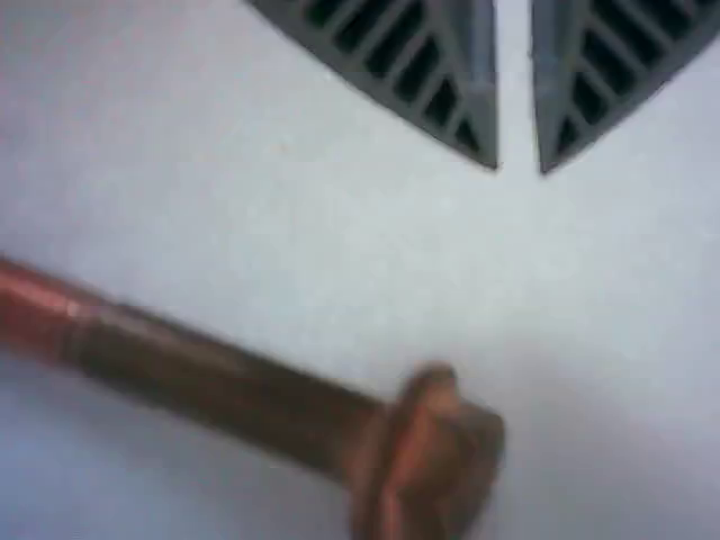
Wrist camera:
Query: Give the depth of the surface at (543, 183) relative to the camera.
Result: 0.135 meters.
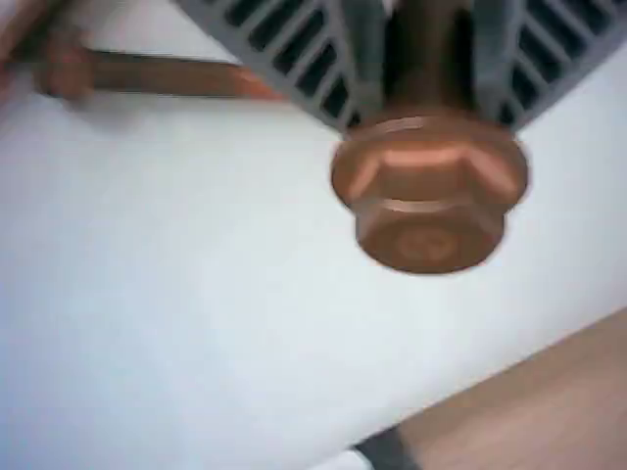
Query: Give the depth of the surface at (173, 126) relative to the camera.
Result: 0.246 meters.
